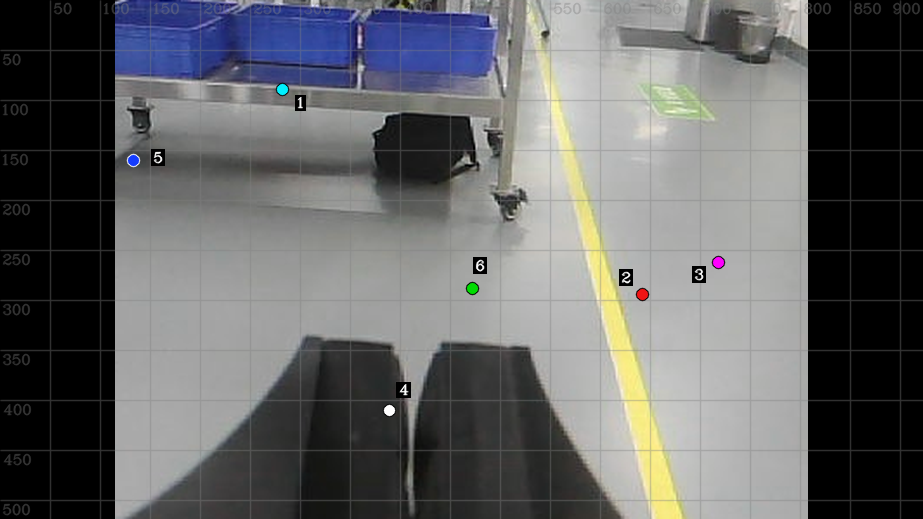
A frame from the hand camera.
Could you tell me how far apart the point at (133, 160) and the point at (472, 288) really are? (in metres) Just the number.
1.44

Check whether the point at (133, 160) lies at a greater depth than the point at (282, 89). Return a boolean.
true

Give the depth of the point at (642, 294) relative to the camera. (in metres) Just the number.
2.37

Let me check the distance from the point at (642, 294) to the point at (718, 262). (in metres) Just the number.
0.40

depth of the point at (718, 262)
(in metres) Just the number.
2.65

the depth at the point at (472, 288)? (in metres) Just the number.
2.31

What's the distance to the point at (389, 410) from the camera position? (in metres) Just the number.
0.10

